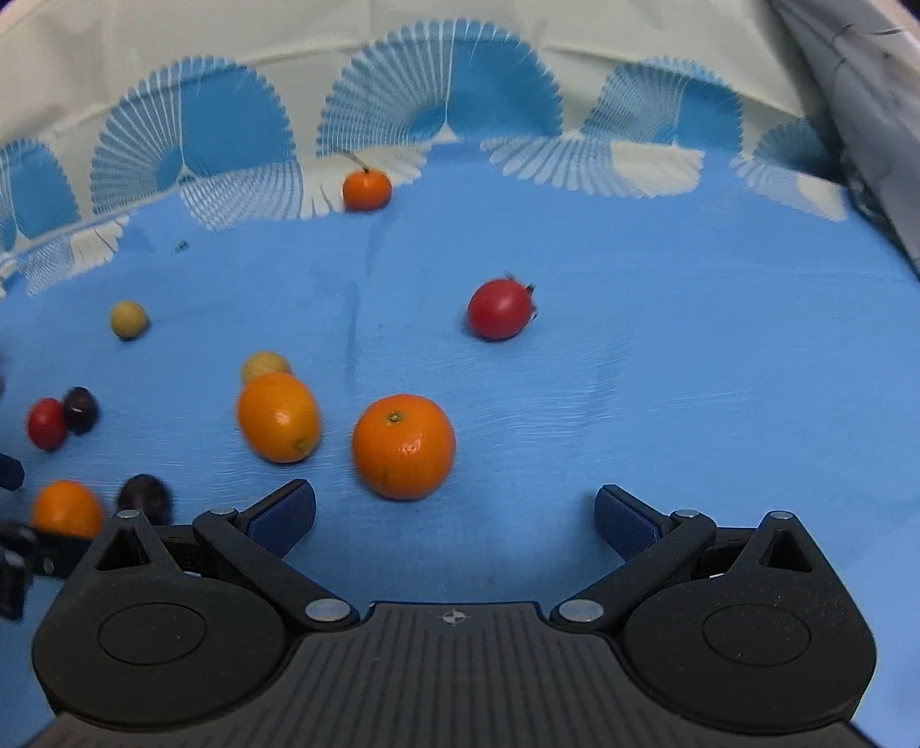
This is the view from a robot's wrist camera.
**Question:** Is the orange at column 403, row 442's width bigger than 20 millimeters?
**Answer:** yes

